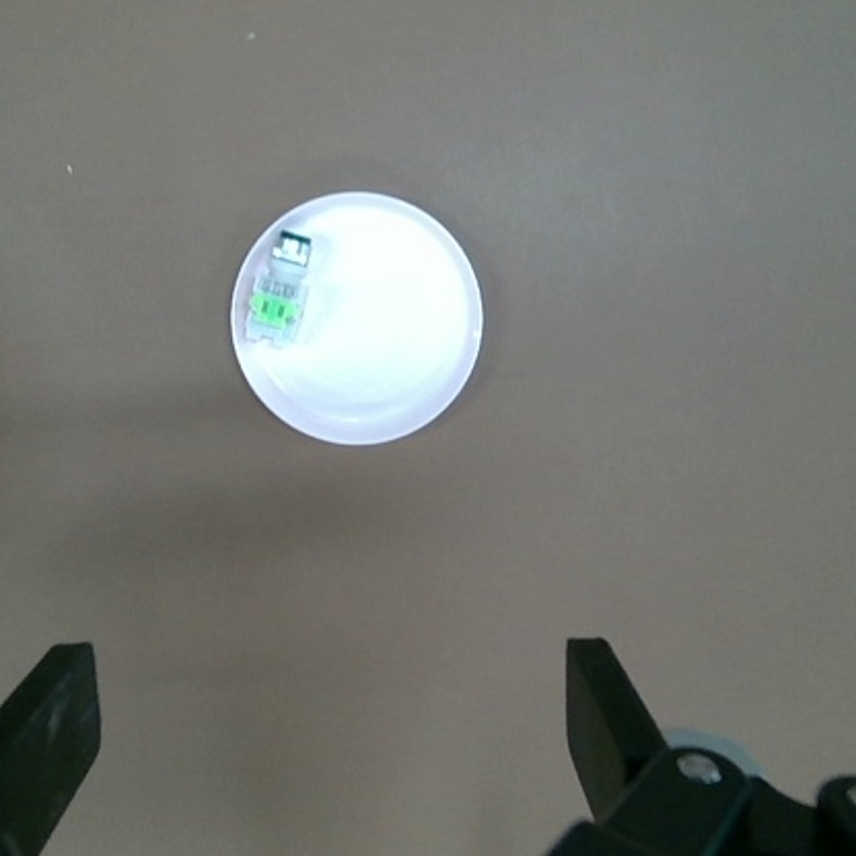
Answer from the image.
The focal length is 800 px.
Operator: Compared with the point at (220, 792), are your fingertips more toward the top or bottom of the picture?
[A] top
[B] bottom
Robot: [A]
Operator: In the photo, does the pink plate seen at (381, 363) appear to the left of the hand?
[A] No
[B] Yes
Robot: [A]
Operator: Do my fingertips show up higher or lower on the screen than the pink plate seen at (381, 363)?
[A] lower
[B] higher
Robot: [A]
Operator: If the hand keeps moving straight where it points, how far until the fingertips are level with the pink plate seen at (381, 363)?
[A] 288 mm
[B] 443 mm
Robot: [B]
